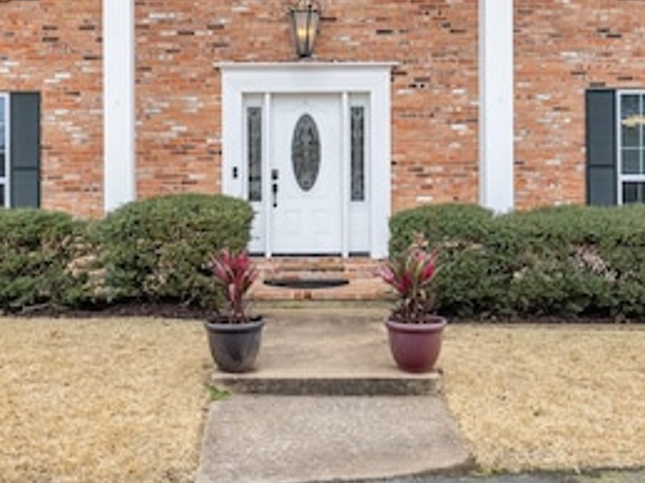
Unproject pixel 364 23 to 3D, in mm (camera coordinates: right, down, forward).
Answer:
(489, -2557, 10402)

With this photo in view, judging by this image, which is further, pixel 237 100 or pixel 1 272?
pixel 237 100

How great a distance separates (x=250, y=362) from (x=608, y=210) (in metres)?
4.00

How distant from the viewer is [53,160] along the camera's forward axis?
10.4 m

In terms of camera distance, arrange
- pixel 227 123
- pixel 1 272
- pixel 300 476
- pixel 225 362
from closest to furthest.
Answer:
pixel 300 476 → pixel 225 362 → pixel 1 272 → pixel 227 123

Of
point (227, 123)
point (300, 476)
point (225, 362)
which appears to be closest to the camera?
point (300, 476)

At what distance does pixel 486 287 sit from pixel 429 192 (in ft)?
8.80

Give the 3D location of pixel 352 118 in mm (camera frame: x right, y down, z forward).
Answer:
(342, -1456, 10504)

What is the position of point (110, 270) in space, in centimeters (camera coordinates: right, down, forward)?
(-195, 26, 818)

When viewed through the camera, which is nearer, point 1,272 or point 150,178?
point 1,272

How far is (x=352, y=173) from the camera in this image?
1056cm

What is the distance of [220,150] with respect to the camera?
10439 mm

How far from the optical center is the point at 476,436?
510 cm

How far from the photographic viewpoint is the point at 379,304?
29.0 feet

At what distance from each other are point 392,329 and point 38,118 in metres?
6.05

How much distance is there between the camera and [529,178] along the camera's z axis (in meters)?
10.6

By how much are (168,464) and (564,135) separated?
7445mm

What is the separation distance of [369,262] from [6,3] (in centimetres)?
523

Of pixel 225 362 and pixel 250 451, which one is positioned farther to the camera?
pixel 225 362

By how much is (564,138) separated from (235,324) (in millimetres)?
6015

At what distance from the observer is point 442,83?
1049 cm

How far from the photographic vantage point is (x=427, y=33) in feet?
34.3

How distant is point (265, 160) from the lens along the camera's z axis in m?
10.5
